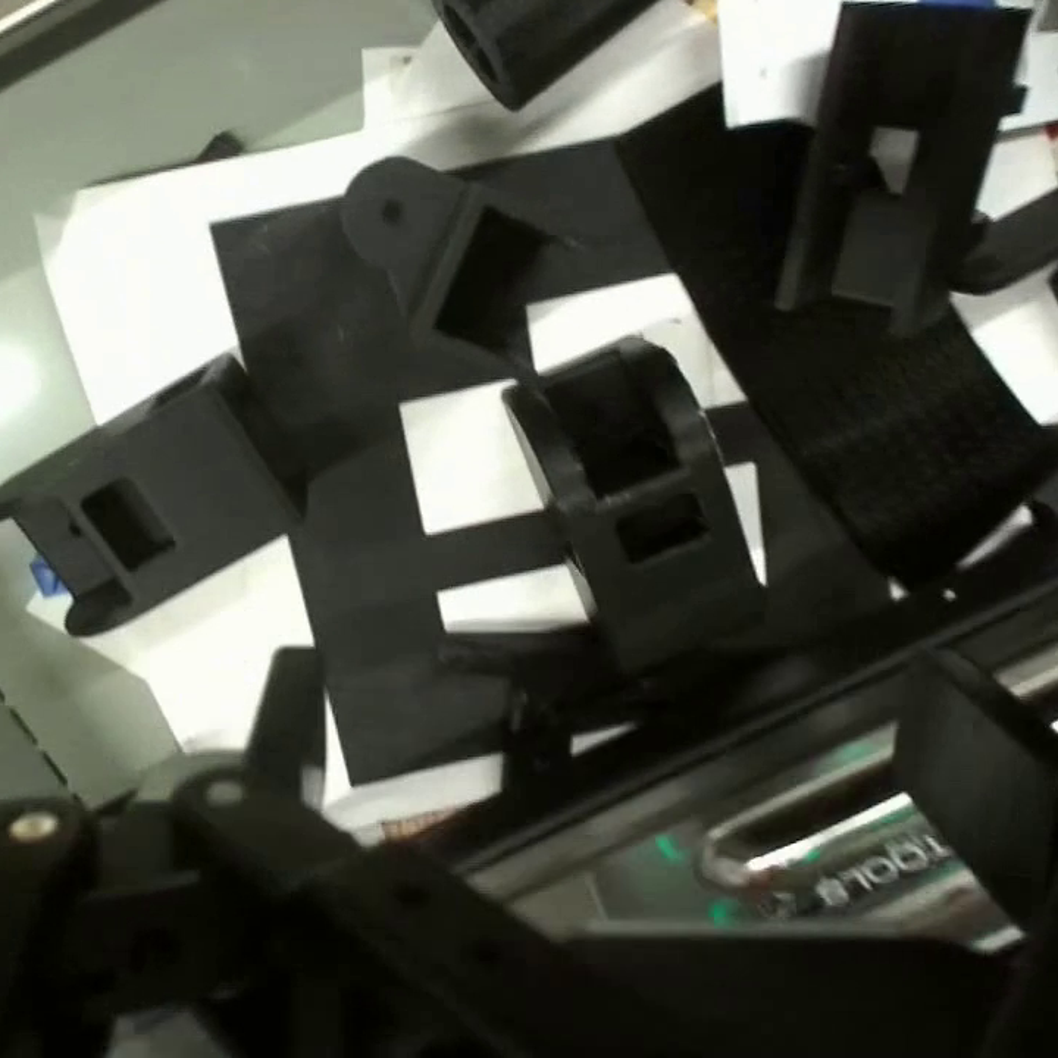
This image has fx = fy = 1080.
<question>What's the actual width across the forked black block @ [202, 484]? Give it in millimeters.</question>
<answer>66 mm.</answer>
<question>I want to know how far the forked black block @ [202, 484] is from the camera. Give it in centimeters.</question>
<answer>27.7 cm.</answer>
